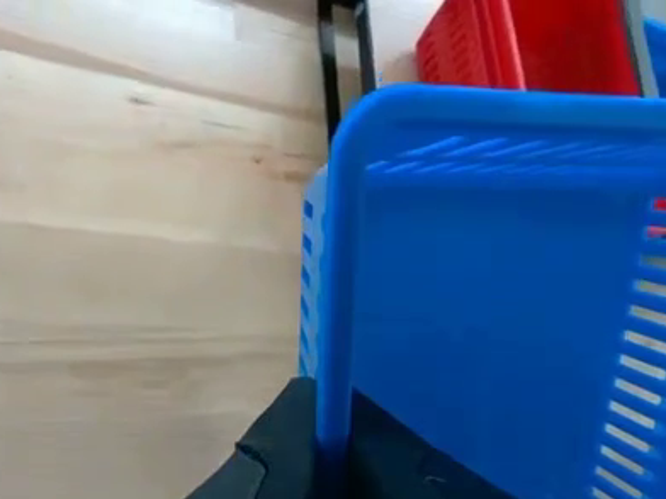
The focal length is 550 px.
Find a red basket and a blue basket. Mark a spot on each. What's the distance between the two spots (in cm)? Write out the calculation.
Red basket: at (539, 44), depth ≈ 34.8 cm
Blue basket: at (581, 342), depth ≈ 17.4 cm
Gap in the image plane ≈ 19.3 cm
Depth gap = 34.8 − 17.4 = 17.4 cm
Distance = √(gap in the image plane² + depth gap²) = √(19.3² + 17.4²) = 26.0 cm
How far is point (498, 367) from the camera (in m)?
0.173
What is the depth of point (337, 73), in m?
0.373
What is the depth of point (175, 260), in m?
0.293
